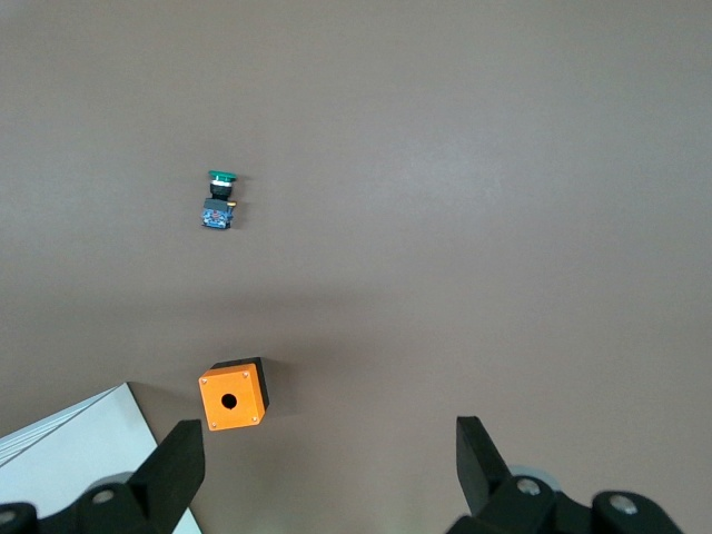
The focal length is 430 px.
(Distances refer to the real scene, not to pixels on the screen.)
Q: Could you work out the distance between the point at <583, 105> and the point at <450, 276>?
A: The distance is about 30.0 centimeters.
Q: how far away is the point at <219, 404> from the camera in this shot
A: Somewhere near 58.9 centimeters.
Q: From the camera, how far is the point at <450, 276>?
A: Roughly 62.4 centimeters from the viewpoint.
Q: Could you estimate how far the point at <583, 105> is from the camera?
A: 59.2 centimeters.
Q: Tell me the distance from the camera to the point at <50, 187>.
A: I'd estimate 62.6 centimeters.
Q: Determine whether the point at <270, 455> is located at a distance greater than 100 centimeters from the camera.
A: no
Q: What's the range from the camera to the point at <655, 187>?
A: It's roughly 60.1 centimeters from the lens.
